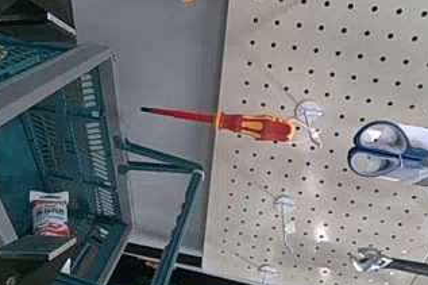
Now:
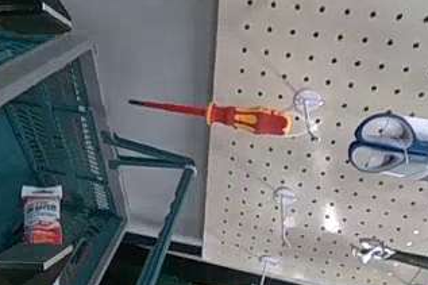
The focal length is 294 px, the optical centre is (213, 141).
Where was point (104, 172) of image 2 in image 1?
[113, 177]
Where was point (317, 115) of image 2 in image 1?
[317, 125]
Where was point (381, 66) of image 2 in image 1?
[375, 80]
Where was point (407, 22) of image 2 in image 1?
[397, 41]
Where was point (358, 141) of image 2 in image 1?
[357, 146]
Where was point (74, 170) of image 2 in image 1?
[83, 176]
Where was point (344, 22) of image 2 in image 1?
[341, 39]
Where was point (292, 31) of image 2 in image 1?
[294, 47]
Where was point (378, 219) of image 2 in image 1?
[374, 227]
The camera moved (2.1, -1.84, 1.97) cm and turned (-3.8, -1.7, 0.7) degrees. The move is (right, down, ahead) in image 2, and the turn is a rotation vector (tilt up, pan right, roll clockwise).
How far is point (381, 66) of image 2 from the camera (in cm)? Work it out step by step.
Match in image 1: (375, 80)
Lens distortion: small
With the camera's turn undone = (375, 80) rotated by (3.8, 1.7, -0.7) degrees = (388, 56)
Disparity in y = 56 - 66 = -10 px
Pixels from centre = 56 - 141 = -85 px
Depth = (focal length * move down - pixels from centre * move ahead) / disparity = (294 * (-1.84) - (-85) * 1.97) / (-10) = (-540.96 - (-167.45)) / (-10) = -373.51 / (-10) = 37.4 cm
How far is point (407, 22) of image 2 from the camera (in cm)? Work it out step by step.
Match in image 1: (397, 41)
Lens distortion: small
With the camera's turn undone = (397, 41) rotated by (3.8, 1.7, -0.7) degrees = (413, 14)
Disparity in y = 14 - 22 = -8 px, too small to triangulate
Estimated depth ≈ 33.7 cm
